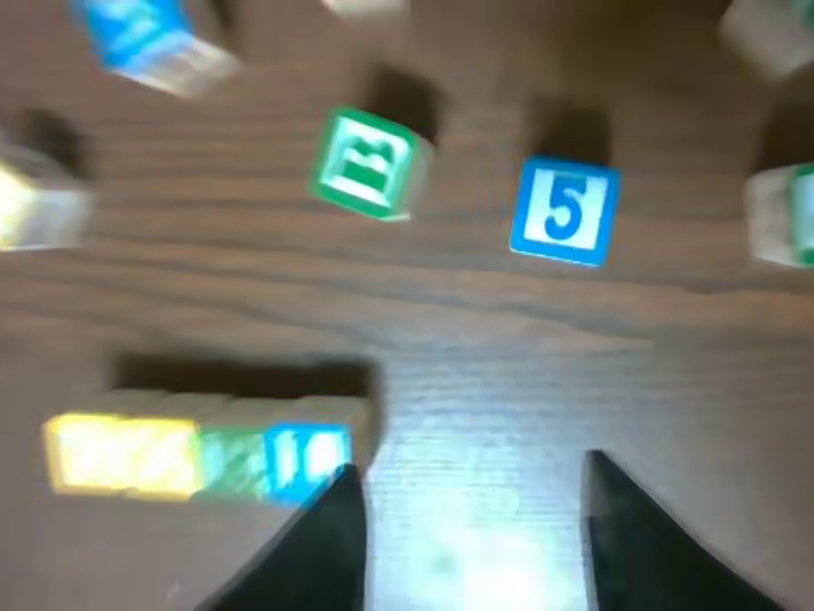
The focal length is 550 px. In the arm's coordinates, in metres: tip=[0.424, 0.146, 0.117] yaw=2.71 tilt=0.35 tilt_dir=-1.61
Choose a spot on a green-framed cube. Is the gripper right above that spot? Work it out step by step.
Green-framed cube: at (375, 153)
Spot straight below the gripper: (503, 358)
Error right in the picture ≈ -0.041 m
Error up in the picture ≈ 0.074 m
Picture right, in the arm's axes = (cos(yaw), sin(yaw)) = (cos(2.71), sin(2.71)) = (-0.908, 0.418)
Picture up, in the arm's axes = (-sin(yaw), cos(yaw)) = (-0.418, -0.908)
Move = error right · picture right + error up · picture up = -0.041 · (-0.908, 0.418) + 0.074 · (-0.418, -0.908) = (0.006, -0.084) m
New position = tip + move = (0.424, 0.146) + (0.006, -0.084) = (0.430, 0.062) m
Distance to move = √(0.006² + (-0.084)²) = 0.084 m
Lined up (within 0.02 m)? 0.084 ≥ 0.02, so no
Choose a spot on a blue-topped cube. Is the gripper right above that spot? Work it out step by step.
Blue-topped cube: at (568, 196)
Spot straight below the gripper: (503, 358)
Error right in the picture ≈ 0.022 m
Error up in the picture ≈ 0.060 m
Picture right, in the arm's axes = (cos(yaw), sin(yaw)) = (cos(2.71), sin(2.71)) = (-0.908, 0.418)
Picture up, in the arm's axes = (-sin(yaw), cos(yaw)) = (-0.418, -0.908)
Move = error right · picture right + error up · picture up = 0.022 · (-0.908, 0.418) + 0.060 · (-0.418, -0.908) = (-0.045, -0.045) m
New position = tip + move = (0.424, 0.146) + (-0.045, -0.045) = (0.379, 0.101) m
Distance to move = √((-0.045)² + (-0.045)²) = 0.064 m
Lined up (within 0.02 m)? 0.064 ≥ 0.02, so no
